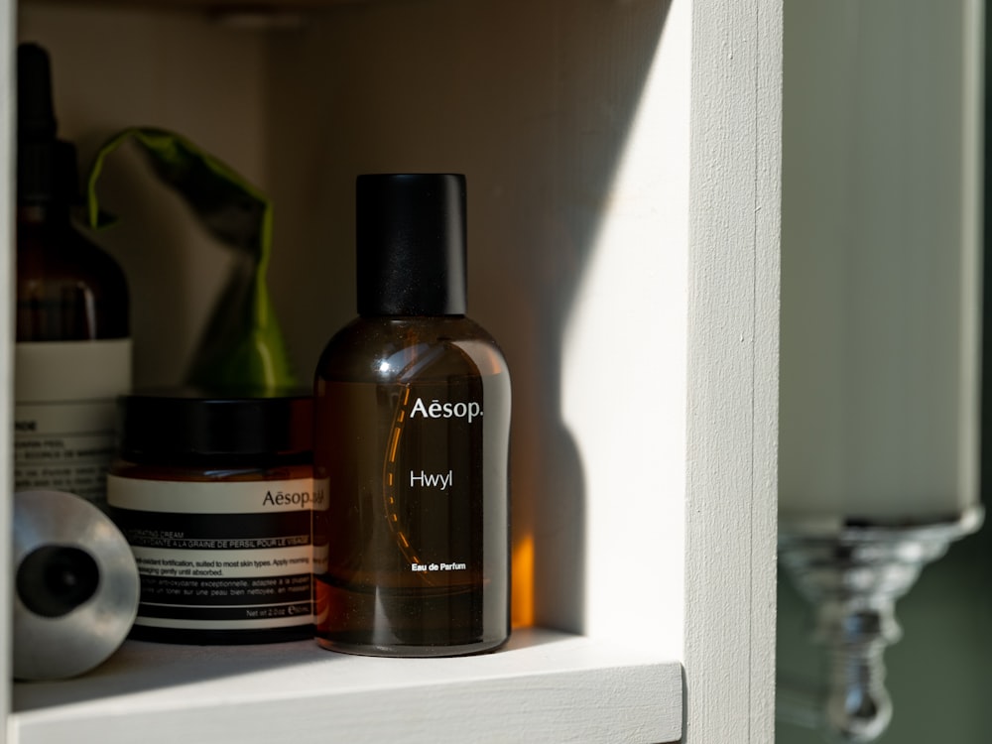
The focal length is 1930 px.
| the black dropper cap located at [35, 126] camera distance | 53.4 centimeters |
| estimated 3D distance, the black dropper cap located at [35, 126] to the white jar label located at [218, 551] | 13.6 centimeters |
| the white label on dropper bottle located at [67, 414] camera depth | 52.2 centimeters |
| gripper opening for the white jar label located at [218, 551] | 5.0 centimeters |
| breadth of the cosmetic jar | 6.4 centimeters |
